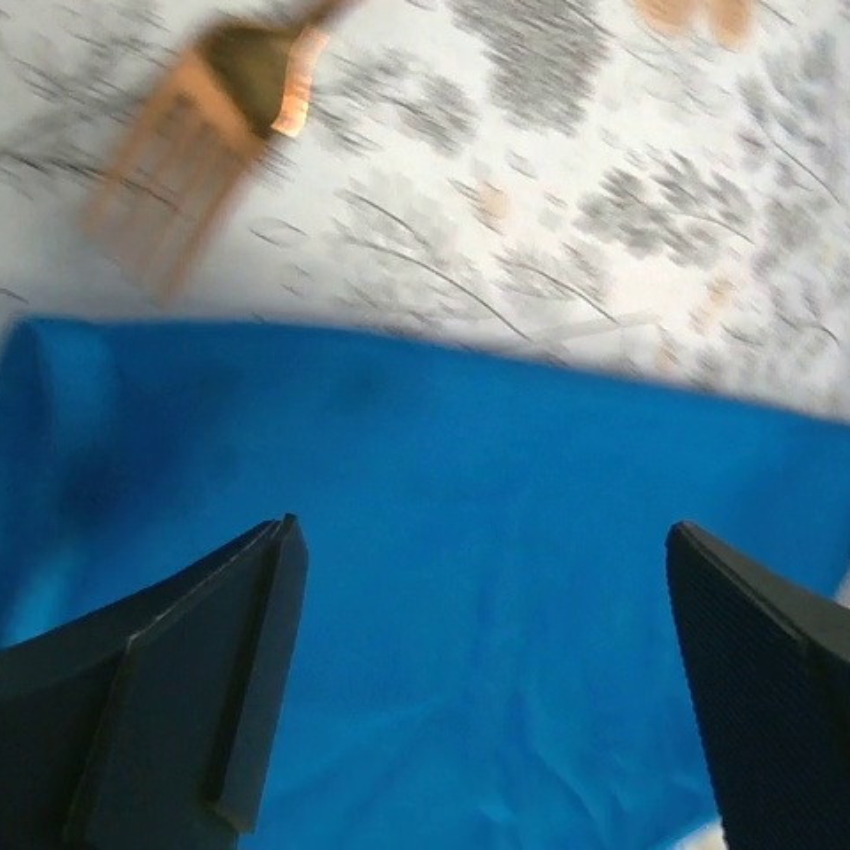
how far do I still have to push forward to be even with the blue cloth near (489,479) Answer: 5.2 centimeters
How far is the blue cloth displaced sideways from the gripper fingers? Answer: right by 0.2 centimeters
